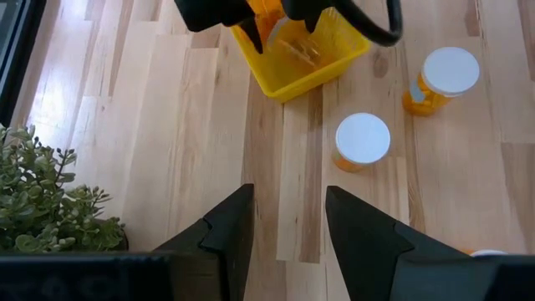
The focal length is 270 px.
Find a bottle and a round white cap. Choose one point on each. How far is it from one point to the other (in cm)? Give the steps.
Bottle: pixel (448, 76), depth ≈ 23.5 cm
Round white cap: pixel (363, 134), depth ≈ 23.2 cm
Difference in the image plane ≈ 9.2 cm
Depth difference = 23.5 - 23.2 = 0.3 cm
Total distance = √(difference in the image plane² + depth difference²) = √(9.2² + 0.3²) = 9.2 cm
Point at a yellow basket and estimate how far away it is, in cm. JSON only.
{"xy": [270, 71], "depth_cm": 32.7}
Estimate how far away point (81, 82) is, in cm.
35.9
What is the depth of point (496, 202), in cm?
26.5
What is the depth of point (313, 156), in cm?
29.8
